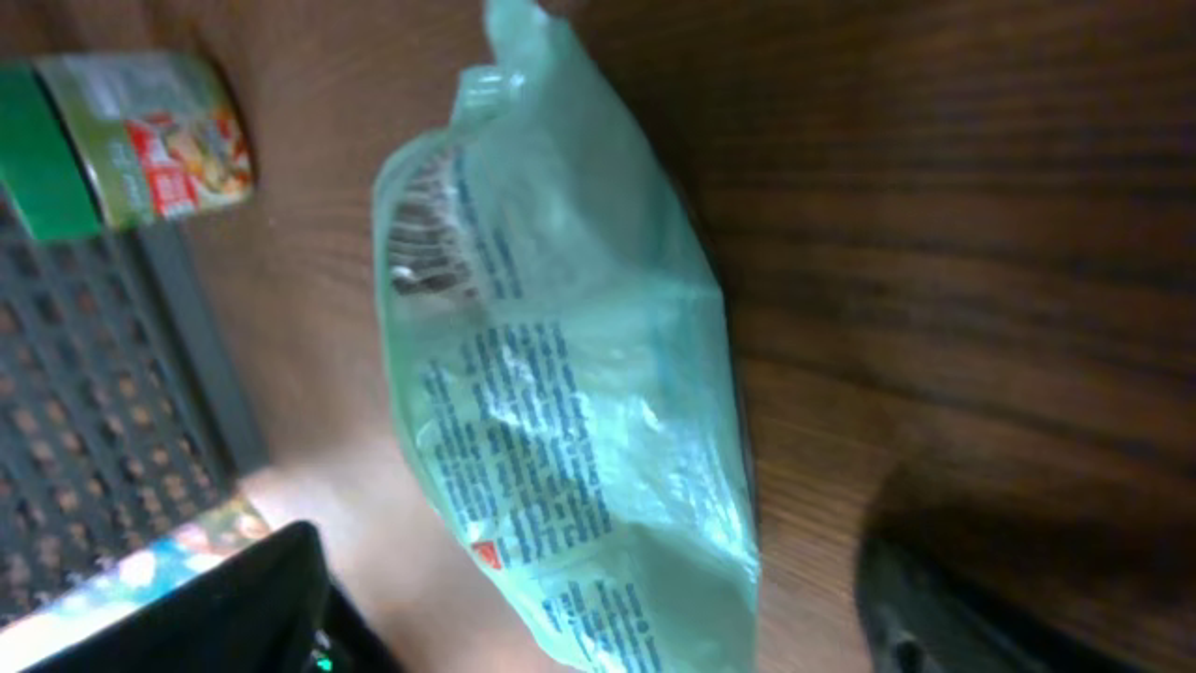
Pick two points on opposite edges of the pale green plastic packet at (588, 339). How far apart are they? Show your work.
Actual span: about 5.5 cm
Opposite edges: (388, 368), (723, 321)
Apparent span = sqrt((723 - 388)^2 + (368 - 321)^2) = 338 px
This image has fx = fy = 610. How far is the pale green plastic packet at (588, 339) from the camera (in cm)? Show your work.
Depth = focal length * actual span / apparent span = 610 * 5.5 / 338 = 9.9 cm
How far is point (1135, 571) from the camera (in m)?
0.070
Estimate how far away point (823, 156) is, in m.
0.080
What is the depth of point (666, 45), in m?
0.092
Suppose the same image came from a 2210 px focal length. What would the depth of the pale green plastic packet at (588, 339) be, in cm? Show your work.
Depth = focal length * actual span / apparent span = 2210 * 5.5 / 338 = 36.0 cm
